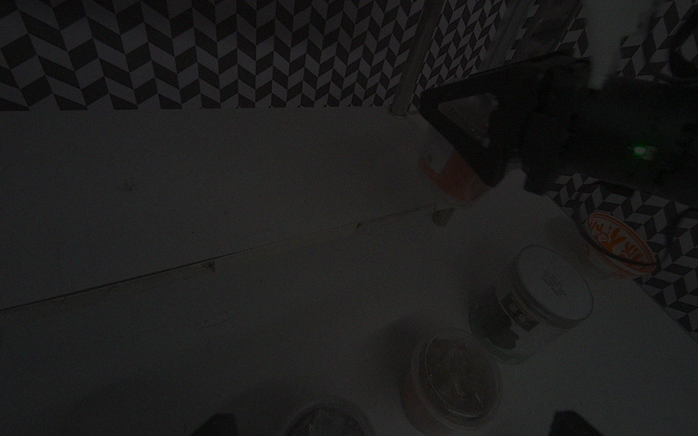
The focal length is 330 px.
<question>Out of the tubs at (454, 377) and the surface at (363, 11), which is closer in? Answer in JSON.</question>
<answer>{"result": "tubs at (454, 377)"}</answer>
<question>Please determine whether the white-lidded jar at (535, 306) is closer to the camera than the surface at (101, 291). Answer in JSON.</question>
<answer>{"result": false}</answer>
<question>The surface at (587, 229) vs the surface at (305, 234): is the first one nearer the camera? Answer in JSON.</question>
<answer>{"result": false}</answer>
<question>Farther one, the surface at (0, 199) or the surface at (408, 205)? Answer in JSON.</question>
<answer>{"result": "surface at (408, 205)"}</answer>
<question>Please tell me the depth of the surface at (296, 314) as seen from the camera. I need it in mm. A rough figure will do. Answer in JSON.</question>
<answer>{"result_mm": 326}</answer>
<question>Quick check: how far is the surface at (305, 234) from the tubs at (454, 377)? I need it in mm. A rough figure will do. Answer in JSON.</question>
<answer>{"result_mm": 173}</answer>
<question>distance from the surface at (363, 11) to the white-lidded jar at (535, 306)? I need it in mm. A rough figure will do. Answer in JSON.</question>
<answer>{"result_mm": 458}</answer>
